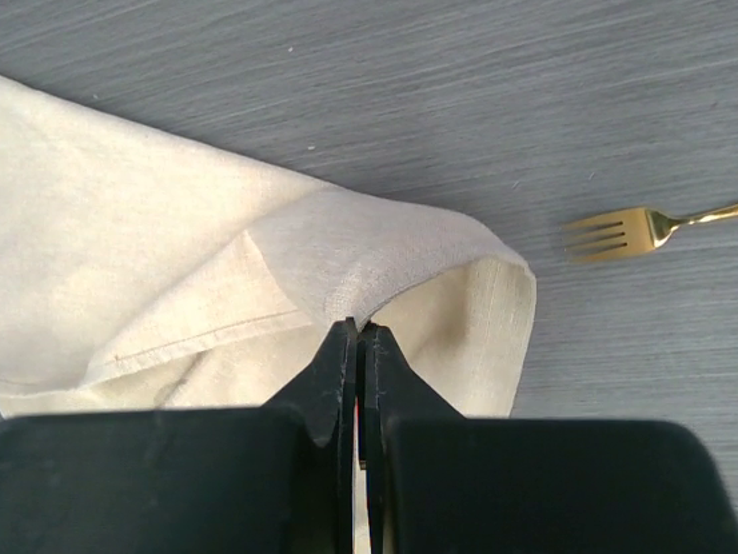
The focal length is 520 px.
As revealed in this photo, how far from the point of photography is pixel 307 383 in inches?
3.85

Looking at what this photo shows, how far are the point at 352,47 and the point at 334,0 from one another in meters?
0.032

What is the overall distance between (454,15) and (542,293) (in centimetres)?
16.3

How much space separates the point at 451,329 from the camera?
24.5 centimetres

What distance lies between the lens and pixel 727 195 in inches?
9.98

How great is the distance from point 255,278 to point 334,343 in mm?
203

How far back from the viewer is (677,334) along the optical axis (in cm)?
26.2

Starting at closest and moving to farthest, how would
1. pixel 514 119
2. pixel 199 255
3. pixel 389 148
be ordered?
pixel 514 119 → pixel 389 148 → pixel 199 255

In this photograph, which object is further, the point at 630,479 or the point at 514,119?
the point at 514,119

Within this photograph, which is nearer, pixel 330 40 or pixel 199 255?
pixel 330 40

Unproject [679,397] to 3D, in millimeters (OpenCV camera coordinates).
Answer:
(158, 61, 262)

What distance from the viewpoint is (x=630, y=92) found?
0.266m

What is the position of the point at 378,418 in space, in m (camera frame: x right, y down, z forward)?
(0.001, 0.022, 0.081)

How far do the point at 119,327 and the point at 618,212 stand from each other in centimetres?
32.7

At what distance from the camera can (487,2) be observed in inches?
11.29

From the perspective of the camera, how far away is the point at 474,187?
0.291 metres

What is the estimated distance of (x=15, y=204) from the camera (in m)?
0.395

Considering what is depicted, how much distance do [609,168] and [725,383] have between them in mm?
122

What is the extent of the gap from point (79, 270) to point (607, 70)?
36.6 centimetres

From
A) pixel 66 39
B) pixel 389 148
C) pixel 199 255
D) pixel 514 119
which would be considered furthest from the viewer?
pixel 66 39

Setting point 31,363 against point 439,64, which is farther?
point 31,363

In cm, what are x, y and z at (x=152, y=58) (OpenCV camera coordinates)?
(-14.7, -14.9, 35.5)

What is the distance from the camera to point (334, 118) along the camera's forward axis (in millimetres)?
315
